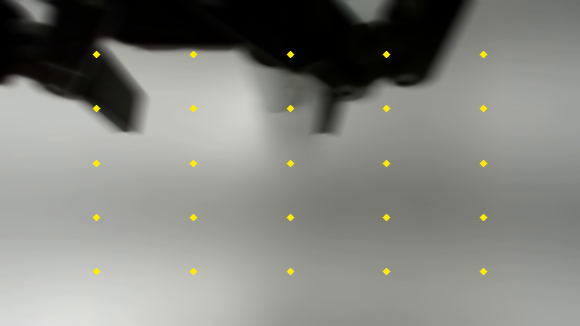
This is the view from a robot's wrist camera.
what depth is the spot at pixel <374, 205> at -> 43.9cm from the camera.
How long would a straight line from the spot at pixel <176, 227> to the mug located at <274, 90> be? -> About 21.5cm, straight-line.
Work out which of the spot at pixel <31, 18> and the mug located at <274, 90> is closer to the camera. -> The mug located at <274, 90>.
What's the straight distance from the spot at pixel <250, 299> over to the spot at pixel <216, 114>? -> Best guess: 25.5cm.
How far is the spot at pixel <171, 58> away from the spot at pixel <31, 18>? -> Close to 24.5cm.
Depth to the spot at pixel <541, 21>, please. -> 54.0cm or so.
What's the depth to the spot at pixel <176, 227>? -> About 43.0cm from the camera.
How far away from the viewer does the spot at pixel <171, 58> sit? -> About 51.4cm from the camera.
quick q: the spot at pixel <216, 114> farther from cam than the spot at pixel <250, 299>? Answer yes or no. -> Yes
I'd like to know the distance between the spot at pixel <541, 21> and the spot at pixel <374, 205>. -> ~42.4cm
